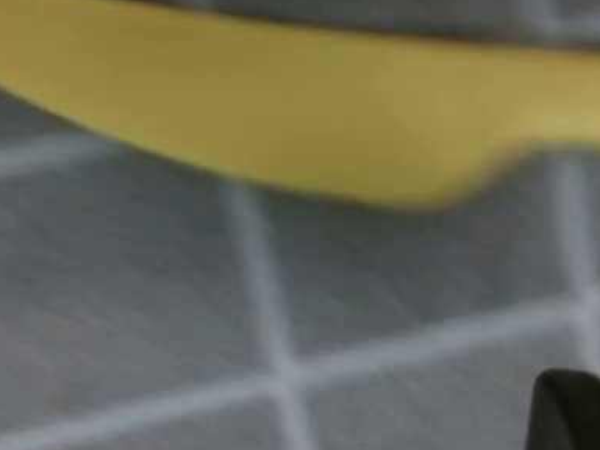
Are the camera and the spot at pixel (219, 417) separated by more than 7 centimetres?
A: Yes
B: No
A: Yes
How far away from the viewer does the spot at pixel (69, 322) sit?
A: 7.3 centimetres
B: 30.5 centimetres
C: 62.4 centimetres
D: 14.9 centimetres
D: 14.9 centimetres
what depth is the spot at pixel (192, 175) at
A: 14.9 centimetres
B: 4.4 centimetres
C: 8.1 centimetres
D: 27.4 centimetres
A: 14.9 centimetres
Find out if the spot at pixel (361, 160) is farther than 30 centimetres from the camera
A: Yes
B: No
B: No
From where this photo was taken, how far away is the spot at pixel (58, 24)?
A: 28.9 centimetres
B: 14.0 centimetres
B: 14.0 centimetres
